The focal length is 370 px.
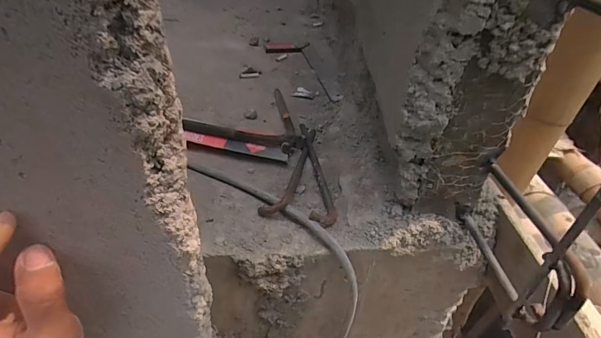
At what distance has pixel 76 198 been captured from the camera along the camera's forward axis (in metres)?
0.21

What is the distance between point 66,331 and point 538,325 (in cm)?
38.1

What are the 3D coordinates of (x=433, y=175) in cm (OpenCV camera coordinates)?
(15.0, 0.7, 41.2)

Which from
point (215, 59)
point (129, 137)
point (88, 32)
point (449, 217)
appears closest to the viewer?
point (88, 32)

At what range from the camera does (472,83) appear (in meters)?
0.34

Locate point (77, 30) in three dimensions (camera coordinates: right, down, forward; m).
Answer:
(-0.092, -0.057, 0.152)

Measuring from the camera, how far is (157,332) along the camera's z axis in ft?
1.02

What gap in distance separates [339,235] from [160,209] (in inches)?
10.98

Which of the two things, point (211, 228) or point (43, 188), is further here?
point (211, 228)

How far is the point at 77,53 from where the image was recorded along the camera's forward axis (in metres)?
0.16

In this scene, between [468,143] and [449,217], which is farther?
[449,217]

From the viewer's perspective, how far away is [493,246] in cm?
47.9

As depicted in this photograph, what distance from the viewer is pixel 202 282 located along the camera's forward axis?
281mm

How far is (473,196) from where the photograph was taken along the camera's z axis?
0.44 metres

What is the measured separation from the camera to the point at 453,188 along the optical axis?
0.43m

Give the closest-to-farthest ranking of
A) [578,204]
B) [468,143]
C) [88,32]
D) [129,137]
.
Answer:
[88,32] < [129,137] < [468,143] < [578,204]

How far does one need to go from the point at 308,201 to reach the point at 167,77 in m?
0.34

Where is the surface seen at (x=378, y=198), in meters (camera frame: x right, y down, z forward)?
(0.101, 0.038, 0.474)

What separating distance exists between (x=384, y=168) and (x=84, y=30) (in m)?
0.41

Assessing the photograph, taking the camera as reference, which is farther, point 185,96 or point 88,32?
point 185,96

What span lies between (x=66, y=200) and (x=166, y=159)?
0.206ft

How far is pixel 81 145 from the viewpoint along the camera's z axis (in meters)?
0.19

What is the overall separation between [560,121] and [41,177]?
2.386ft
